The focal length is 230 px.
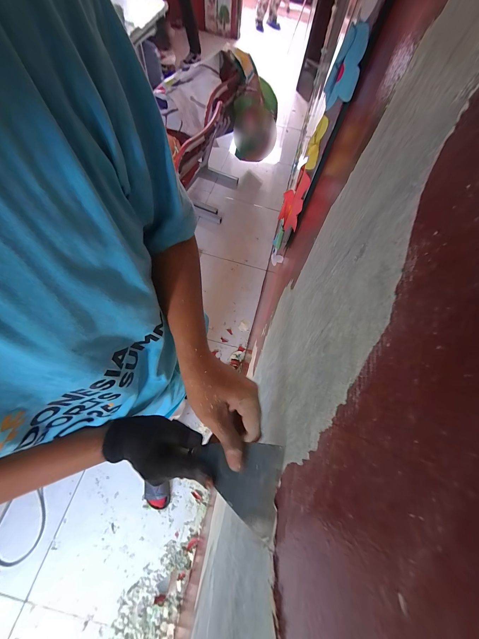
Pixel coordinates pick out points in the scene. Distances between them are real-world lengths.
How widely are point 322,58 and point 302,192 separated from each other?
1581mm

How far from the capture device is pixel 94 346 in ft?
0.646

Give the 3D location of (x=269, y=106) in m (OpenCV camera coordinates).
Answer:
(0.188, -1.324, 1.418)

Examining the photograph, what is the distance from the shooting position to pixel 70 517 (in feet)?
3.310

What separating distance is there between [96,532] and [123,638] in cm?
36.5

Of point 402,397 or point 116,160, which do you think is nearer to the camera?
point 402,397

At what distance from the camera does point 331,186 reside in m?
0.466

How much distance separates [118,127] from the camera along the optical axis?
0.143 meters

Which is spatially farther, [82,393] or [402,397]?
[82,393]

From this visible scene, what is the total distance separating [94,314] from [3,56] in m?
0.135

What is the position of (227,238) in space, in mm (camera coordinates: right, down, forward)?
(-94, -642, 1802)

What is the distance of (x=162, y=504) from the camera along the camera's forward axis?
104.2 cm

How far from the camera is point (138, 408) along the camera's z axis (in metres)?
0.333

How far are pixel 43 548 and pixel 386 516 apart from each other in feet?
5.066

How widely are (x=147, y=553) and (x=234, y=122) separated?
7.421ft

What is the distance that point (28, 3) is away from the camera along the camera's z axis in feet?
0.307

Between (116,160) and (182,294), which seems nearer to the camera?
(116,160)

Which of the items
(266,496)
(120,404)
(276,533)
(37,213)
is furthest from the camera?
(120,404)

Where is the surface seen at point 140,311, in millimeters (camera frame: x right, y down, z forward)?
(-96, -8, 222)

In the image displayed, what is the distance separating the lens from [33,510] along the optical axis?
1014mm

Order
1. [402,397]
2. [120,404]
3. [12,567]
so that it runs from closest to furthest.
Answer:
[402,397] < [120,404] < [12,567]

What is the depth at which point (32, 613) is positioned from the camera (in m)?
0.893
